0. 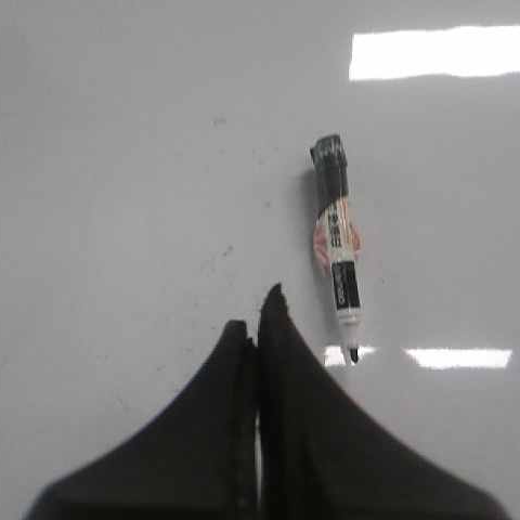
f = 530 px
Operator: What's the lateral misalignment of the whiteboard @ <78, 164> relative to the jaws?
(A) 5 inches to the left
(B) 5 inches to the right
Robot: A
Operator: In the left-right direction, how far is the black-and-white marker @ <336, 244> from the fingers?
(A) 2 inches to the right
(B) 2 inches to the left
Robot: A
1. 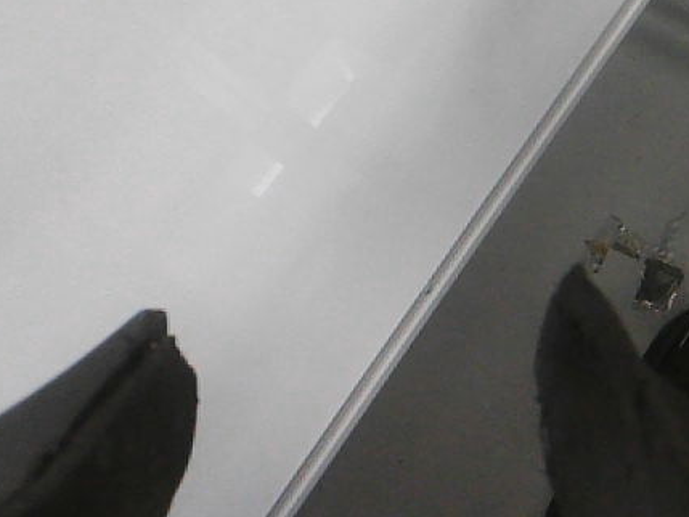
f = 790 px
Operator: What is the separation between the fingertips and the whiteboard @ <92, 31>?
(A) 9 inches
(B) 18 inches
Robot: A
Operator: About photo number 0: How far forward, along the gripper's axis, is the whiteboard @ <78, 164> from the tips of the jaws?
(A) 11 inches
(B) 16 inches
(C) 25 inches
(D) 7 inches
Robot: A
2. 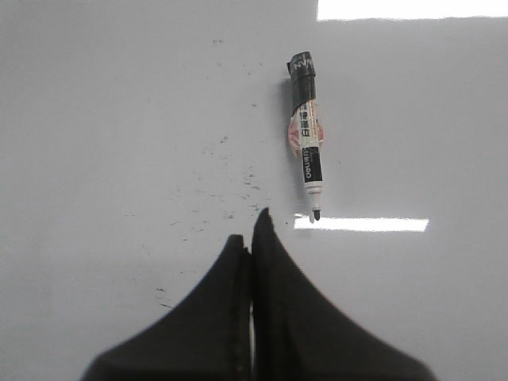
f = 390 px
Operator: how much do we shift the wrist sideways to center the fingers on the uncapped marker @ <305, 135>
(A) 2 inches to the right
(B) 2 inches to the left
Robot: A
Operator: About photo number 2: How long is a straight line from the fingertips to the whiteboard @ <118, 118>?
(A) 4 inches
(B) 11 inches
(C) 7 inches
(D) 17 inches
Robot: B
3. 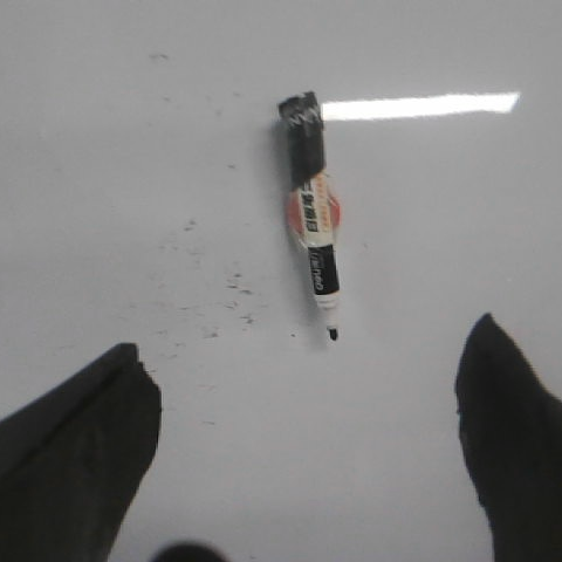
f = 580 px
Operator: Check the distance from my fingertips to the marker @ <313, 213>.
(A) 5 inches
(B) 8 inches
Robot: B
